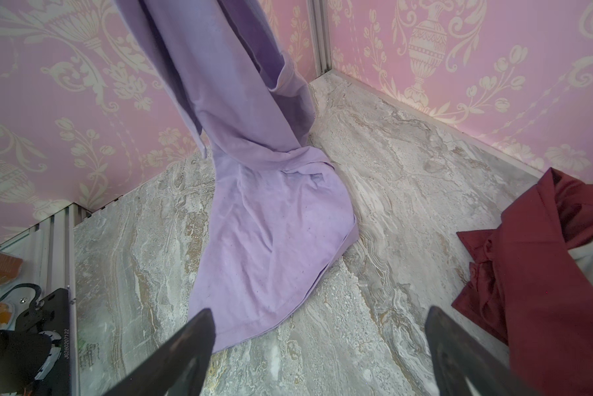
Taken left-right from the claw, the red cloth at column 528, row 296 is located 189mm to the right.
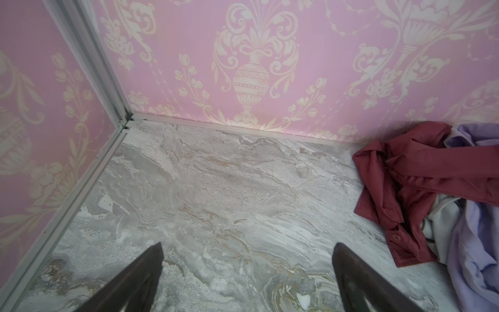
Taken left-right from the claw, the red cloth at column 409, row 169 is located 315mm to the right.
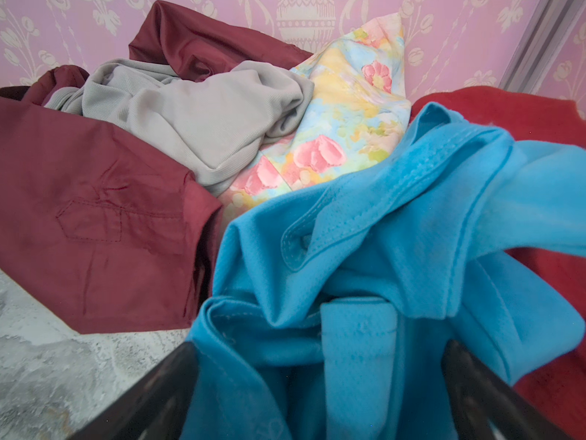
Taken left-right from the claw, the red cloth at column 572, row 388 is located 145mm to the right.
